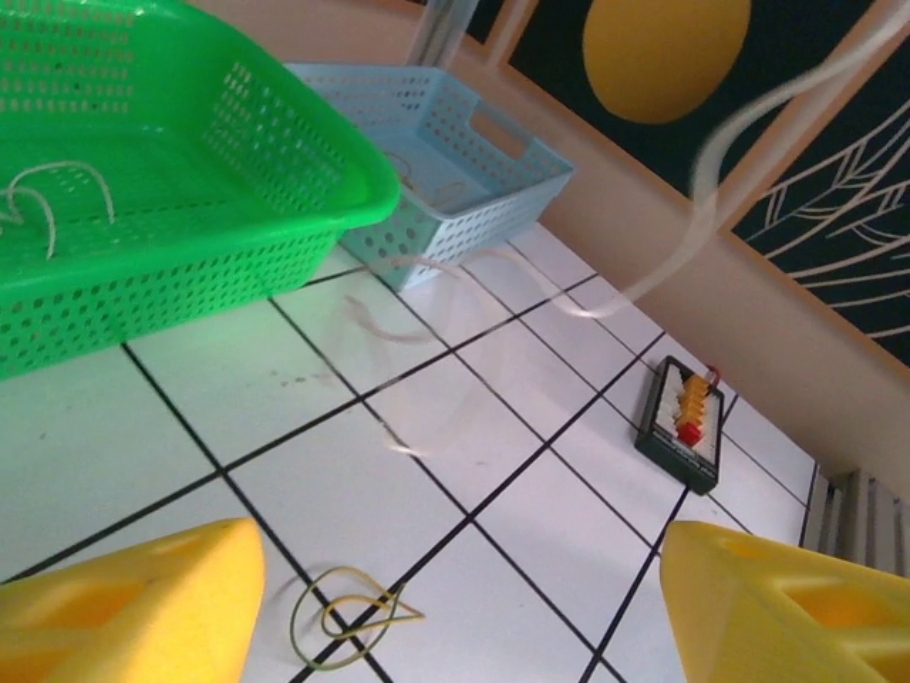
[request] Give the straight-line distance between the small black block located at x=686, y=423 and the tool tip. Round it. Tell me briefly.
[reply] Looks like 0.42 meters.
